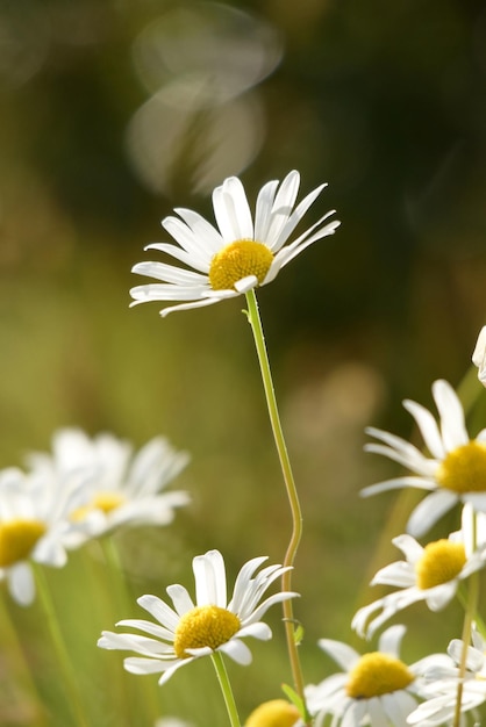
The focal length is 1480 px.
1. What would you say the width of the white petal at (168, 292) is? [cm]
0.4 cm
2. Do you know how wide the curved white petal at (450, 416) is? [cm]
0.5 cm
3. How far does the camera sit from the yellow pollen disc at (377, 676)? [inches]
12.7 in
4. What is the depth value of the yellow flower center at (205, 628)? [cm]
30.0 cm
